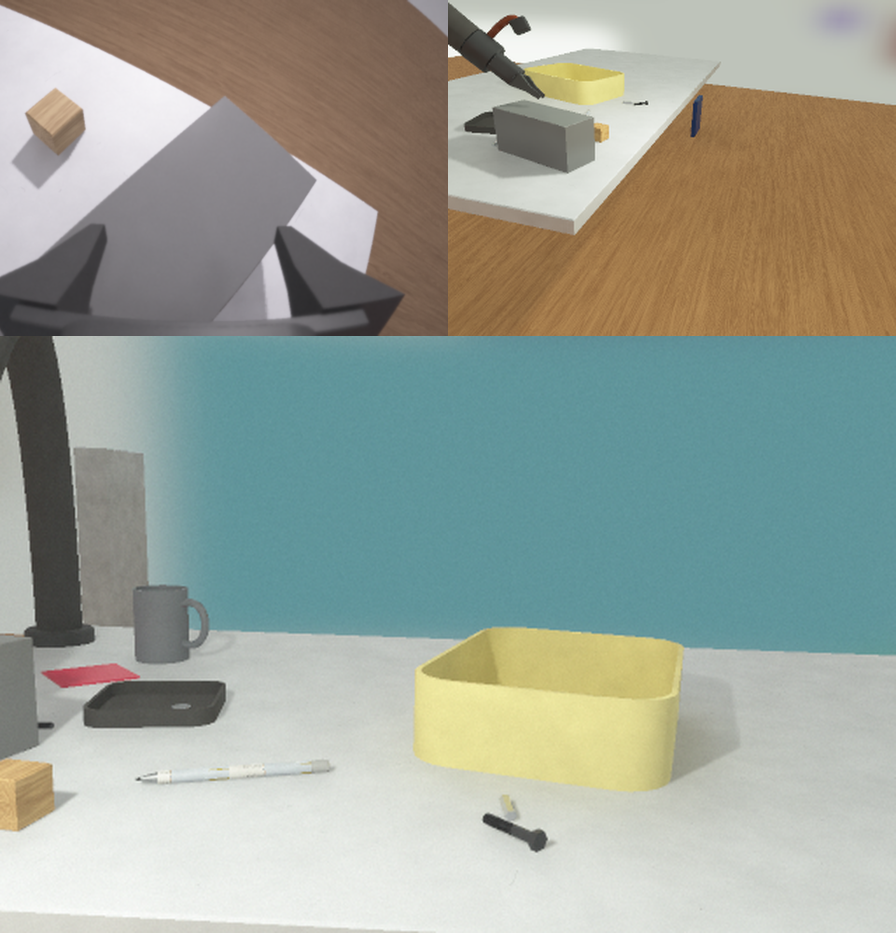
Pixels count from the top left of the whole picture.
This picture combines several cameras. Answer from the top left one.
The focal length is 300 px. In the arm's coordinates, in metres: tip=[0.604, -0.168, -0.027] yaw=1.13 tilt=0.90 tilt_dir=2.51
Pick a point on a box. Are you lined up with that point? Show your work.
Box: at (190, 222)
Spot straight below the gripper: (176, 247)
Offset right in the picture ≈ 0.007 m
Offset up in the picture ≈ 0.012 m
Picture right, in the arm's axes = (cos(yaw), sin(yaw)) = (cos(1.13), sin(1.13)) = (0.427, 0.904)
Picture up, in the arm's axes = (-sin(yaw), cos(yaw)) = (-0.904, 0.427)
Move = offset right · picture right + offset up · picture up = 0.007 · (0.427, 0.904) + 0.012 · (-0.904, 0.427) = (-0.008, 0.011) m
Target = tip + move = (0.604, -0.168) + (-0.008, 0.011) = (0.596, -0.157) m
Length of the move = √((-0.008)² + 0.011²) = 0.014 m
Lined up (within 0.02 m)? 0.014 < 0.02, so yes
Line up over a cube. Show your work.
Cube: at (56, 120)
Spot straight below the gripper: (176, 247)
Offset right in the picture ≈ -0.088 m
Offset up in the picture ≈ 0.100 m
Picture right, in the arm's axes = (cos(yaw), sin(yaw)) = (cos(1.13), sin(1.13)) = (0.427, 0.904)
Picture up, in the arm's axes = (-sin(yaw), cos(yaw)) = (-0.904, 0.427)
Move = offset right · picture right + offset up · picture up = -0.088 · (0.427, 0.904) + 0.100 · (-0.904, 0.427) = (-0.128, -0.037) m
Target = tip + move = (0.604, -0.168) + (-0.128, -0.037) = (0.476, -0.205) m
Length of the move = √((-0.128)² + (-0.037)²) = 0.133 m
Lined up before the move (within 0.02 m)? 0.133 ≥ 0.02, so no
